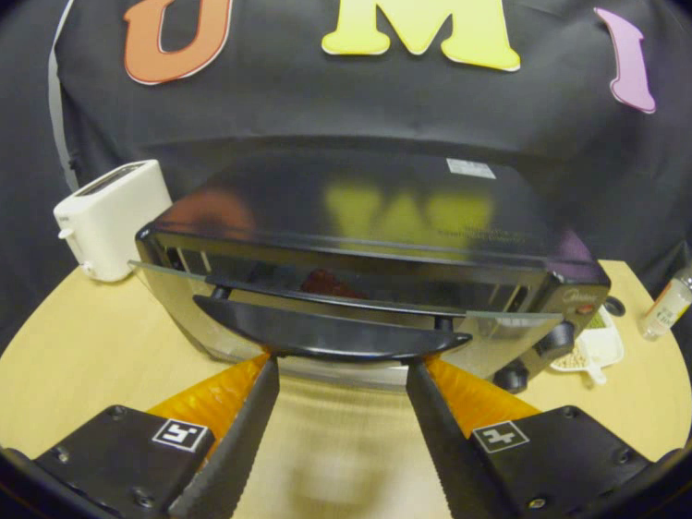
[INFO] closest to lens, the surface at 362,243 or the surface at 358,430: the surface at 362,243
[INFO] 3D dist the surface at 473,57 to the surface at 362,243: 48 centimeters
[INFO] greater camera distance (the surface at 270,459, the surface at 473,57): the surface at 473,57
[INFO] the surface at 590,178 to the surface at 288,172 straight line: 61 centimeters
